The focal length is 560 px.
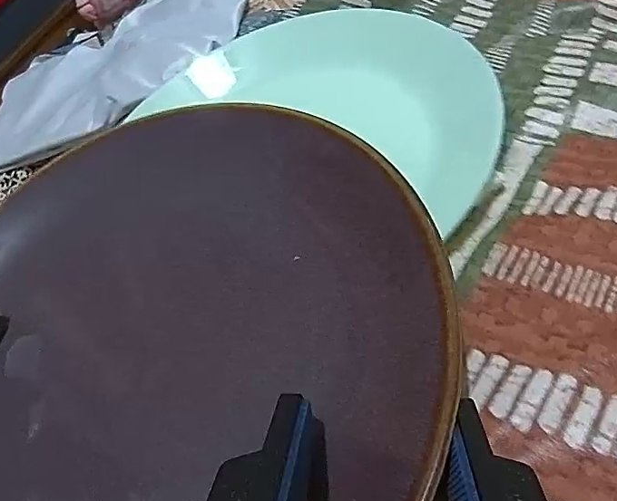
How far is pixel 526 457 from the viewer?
11.4 centimetres

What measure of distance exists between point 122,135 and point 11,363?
0.294ft

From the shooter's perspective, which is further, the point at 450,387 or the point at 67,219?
the point at 67,219

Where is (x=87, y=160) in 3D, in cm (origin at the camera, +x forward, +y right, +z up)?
(19.8, -8.3, 3.4)

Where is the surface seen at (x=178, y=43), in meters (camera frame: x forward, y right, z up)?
(0.586, -0.148, 0.230)

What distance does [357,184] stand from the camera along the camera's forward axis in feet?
0.491

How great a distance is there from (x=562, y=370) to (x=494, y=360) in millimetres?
18

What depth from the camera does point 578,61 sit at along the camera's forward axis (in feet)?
0.647

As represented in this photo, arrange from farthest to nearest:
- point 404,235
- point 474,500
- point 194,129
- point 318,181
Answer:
1. point 194,129
2. point 318,181
3. point 404,235
4. point 474,500

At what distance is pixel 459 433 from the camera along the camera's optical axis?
0.098 m

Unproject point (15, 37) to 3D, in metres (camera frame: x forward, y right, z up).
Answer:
(0.867, -0.537, 0.387)

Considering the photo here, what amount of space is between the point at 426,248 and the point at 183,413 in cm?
7.5

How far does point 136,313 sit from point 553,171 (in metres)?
0.141

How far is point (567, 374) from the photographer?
0.403 feet

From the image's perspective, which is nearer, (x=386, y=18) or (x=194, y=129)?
(x=194, y=129)

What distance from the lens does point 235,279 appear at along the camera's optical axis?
0.156 m

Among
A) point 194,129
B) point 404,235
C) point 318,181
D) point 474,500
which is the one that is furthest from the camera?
point 194,129

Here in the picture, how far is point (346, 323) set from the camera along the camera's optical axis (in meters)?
0.131

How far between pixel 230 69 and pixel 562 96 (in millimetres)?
159

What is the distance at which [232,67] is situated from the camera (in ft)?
0.887

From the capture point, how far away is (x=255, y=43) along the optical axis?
10.70 inches

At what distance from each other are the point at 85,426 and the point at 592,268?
15.0cm

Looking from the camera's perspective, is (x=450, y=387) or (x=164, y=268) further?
(x=164, y=268)
